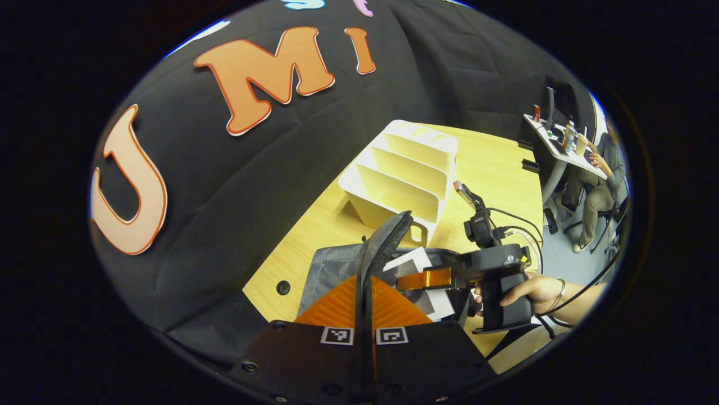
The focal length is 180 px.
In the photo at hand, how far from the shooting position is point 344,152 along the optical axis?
2.252 ft

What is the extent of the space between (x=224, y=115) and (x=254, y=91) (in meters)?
0.094

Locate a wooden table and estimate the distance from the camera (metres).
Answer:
(494,169), 0.525 metres

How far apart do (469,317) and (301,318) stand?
0.437 metres

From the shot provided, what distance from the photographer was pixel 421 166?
44.8 cm

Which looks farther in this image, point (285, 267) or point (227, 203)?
point (285, 267)

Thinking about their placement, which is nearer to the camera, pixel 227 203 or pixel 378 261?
pixel 378 261

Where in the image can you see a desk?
(575,159)

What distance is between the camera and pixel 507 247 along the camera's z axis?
0.154m

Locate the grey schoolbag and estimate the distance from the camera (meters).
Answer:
(331, 264), 0.461 meters

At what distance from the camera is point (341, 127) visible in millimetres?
608

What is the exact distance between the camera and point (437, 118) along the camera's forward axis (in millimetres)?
1039

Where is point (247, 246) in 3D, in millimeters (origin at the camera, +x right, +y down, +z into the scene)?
(-333, 139, 460)

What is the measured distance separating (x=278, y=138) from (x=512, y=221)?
0.719 m

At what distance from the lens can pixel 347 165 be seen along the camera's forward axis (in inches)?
29.37

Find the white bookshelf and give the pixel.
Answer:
(399, 174)

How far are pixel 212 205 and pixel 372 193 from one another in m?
0.442

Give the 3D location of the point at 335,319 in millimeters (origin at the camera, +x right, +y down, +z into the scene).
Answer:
(-12, 70, 78)

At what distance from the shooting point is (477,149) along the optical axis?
0.612 m

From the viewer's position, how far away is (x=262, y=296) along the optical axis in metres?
0.467

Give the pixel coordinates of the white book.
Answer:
[415,261]
